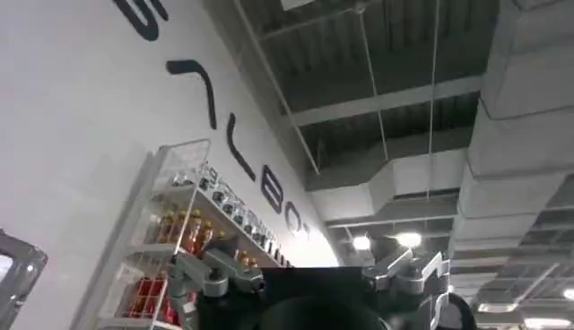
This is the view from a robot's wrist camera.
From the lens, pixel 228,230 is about 1650 mm away.
